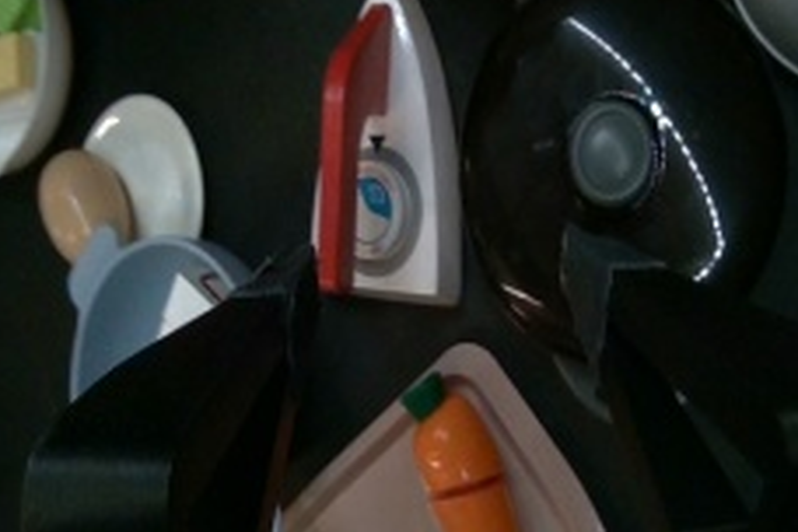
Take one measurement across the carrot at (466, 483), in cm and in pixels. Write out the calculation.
Physical span ≈ 3.2 cm
Opposite edges: (431, 496), (501, 472)
Span in the image = √((501 - 431)² + (496 - 472)²) = 74 px
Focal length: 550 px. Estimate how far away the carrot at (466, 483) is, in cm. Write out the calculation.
Depth = focal length · physical span / span in the image = 550 · 3.2 / 74 = 23.8 cm
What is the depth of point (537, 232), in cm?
19.3
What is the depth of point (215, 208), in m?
0.32
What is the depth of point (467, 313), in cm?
26.5
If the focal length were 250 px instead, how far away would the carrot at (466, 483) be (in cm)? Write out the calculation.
Depth = focal length · physical span / span in the image = 250 · 3.2 / 74 = 10.8 cm
